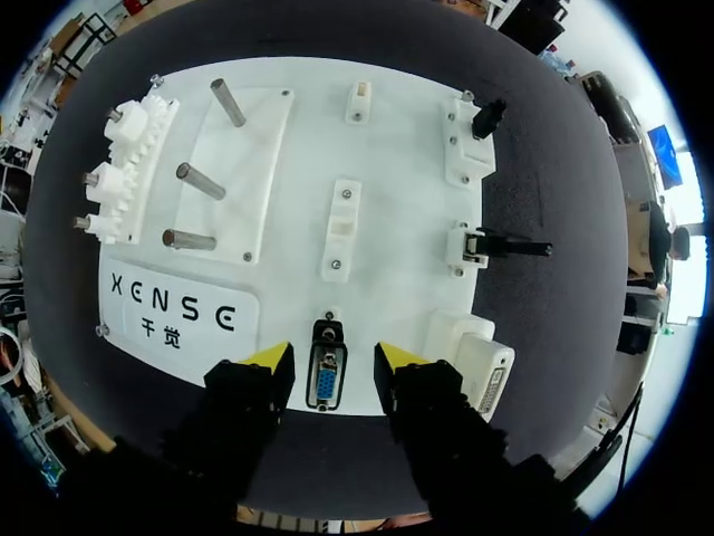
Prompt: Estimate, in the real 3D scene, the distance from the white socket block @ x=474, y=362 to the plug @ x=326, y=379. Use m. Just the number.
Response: 0.070

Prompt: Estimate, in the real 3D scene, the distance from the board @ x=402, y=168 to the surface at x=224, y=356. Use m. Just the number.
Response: 0.164

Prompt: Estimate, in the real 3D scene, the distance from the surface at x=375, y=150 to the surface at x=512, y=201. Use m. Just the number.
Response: 0.123

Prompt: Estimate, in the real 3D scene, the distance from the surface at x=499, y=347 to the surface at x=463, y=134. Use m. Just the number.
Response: 0.124

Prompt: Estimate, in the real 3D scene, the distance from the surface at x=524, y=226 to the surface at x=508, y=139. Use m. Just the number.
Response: 0.081

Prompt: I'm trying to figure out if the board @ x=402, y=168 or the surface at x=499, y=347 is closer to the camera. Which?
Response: surface at x=499, y=347

